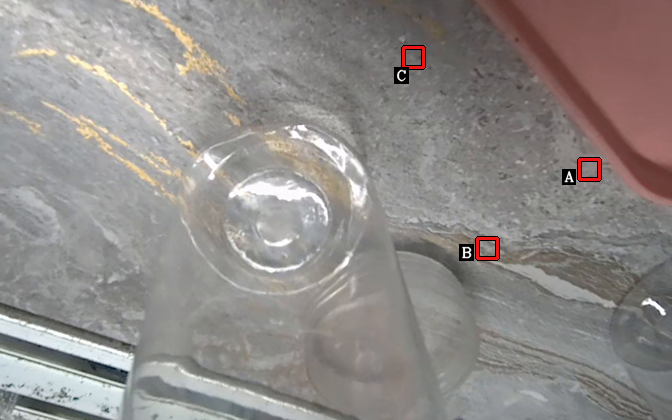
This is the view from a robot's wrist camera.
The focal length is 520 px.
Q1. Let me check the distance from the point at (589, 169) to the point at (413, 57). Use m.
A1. 0.075 meters

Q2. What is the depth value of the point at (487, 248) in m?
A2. 0.197 meters

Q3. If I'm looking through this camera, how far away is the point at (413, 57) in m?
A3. 0.155 meters

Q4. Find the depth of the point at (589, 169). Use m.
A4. 0.184 meters

